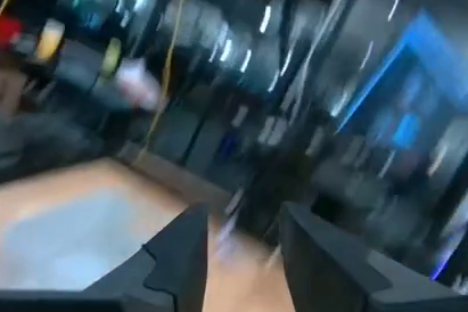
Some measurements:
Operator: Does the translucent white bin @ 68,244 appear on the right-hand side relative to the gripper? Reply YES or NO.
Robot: NO.
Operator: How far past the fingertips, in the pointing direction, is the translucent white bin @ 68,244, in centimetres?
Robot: Roughly 29.5 centimetres.
